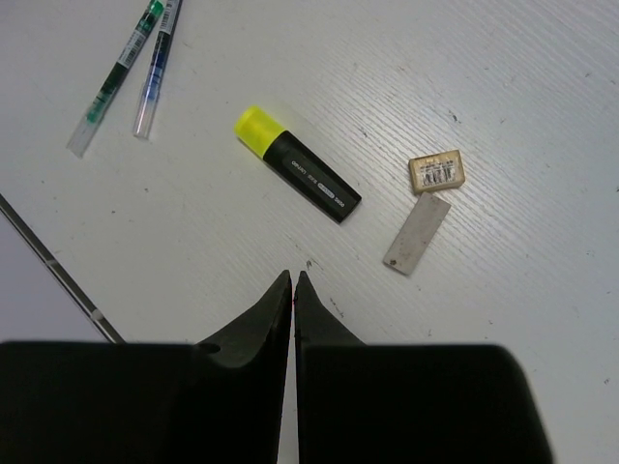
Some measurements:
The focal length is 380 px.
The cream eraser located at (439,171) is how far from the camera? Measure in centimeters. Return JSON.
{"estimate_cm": 24.6}

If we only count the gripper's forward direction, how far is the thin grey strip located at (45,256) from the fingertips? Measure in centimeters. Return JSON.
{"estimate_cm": 10.8}

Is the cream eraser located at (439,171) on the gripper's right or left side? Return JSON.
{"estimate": "right"}

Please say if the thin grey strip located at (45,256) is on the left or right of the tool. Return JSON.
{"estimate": "left"}

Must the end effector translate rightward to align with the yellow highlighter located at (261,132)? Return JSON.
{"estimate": false}

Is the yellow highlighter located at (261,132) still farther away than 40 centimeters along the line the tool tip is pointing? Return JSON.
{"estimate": false}

